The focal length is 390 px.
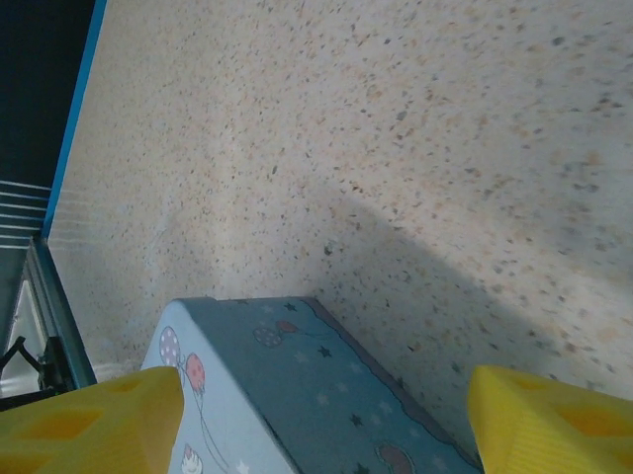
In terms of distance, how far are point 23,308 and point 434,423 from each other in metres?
0.704

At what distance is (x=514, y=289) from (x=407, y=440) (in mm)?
66

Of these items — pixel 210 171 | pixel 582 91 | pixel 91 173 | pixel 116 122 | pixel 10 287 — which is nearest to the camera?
pixel 582 91

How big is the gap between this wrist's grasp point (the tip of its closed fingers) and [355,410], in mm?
52

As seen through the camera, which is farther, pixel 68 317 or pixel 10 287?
pixel 10 287

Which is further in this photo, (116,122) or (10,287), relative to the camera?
(10,287)

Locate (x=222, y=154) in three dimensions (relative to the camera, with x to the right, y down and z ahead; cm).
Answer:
(-6.7, -6.0, 26.9)

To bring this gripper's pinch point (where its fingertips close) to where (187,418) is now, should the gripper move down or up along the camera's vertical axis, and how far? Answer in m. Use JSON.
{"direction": "down", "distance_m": 0.030}

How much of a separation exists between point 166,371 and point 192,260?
0.681ft

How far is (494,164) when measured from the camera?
14.6cm

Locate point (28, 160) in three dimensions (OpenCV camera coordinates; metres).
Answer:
(-0.425, -0.118, 0.562)

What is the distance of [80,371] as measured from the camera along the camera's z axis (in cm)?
43.5

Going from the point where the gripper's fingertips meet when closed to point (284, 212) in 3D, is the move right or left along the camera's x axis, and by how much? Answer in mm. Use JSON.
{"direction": "left", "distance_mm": 21}

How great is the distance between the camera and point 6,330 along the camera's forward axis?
671mm

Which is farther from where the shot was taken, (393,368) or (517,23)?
(393,368)

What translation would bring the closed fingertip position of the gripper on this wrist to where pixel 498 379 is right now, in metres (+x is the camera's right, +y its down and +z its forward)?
(0.036, -0.006, -0.014)

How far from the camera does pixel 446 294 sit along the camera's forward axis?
155mm

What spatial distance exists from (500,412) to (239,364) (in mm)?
83

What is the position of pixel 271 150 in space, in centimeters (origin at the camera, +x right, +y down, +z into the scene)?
(-2.8, -5.5, 23.3)

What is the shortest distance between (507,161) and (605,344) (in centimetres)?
6.9

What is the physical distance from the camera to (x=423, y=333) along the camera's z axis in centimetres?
16.1

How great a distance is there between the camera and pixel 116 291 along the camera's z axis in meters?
0.378

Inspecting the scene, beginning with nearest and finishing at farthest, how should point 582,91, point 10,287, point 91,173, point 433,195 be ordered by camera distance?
1. point 582,91
2. point 433,195
3. point 91,173
4. point 10,287

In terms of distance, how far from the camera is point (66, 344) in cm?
46.3

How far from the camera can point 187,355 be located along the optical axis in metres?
0.143

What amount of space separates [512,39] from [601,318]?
0.105 m

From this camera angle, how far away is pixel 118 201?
389mm
